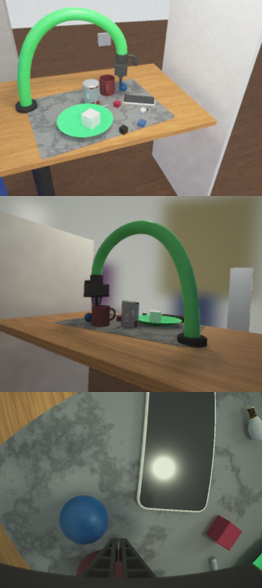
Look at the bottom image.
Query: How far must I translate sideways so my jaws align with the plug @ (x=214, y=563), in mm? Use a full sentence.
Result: The arm's lateral step to align the jaws with the plug @ (x=214, y=563) is 114 mm to the right.
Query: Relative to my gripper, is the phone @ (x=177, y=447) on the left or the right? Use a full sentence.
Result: With respect to the fingers, the phone @ (x=177, y=447) is located on the right.
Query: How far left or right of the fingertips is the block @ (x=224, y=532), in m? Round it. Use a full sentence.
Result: The arm's lateral step to align the jaws with the block @ (x=224, y=532) is 0.11 m to the right.
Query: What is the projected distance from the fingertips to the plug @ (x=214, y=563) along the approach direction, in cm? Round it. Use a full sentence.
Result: To be level with the plug @ (x=214, y=563), the gripper must still advance 4 cm.
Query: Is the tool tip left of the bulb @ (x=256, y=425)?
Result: Yes
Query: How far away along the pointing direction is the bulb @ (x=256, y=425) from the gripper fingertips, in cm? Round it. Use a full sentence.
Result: Moving straight along its axis, the tool tip reaches the level of the bulb @ (x=256, y=425) after 3 cm.
